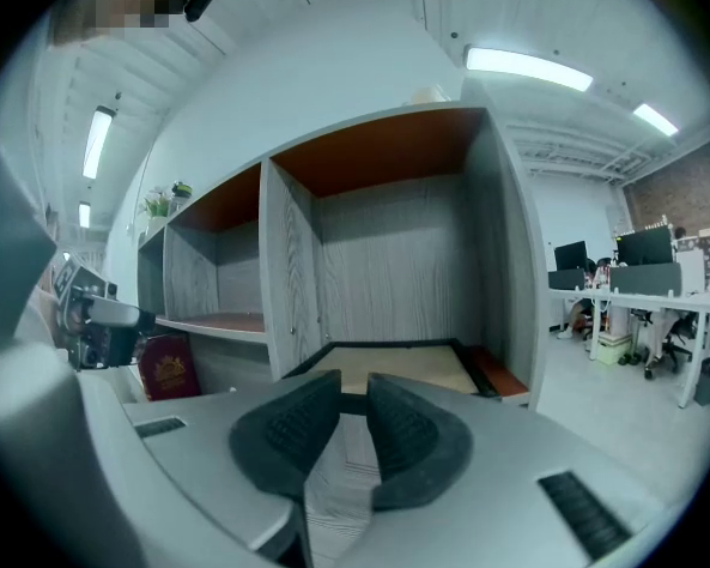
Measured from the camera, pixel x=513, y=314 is 5.8 inches away.
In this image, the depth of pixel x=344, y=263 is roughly 11.4 inches.
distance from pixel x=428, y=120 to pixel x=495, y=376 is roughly 10.7 inches
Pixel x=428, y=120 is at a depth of 5.5 inches.
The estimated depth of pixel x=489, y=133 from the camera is 5.0 inches.
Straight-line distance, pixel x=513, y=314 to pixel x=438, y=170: 8.7 inches.
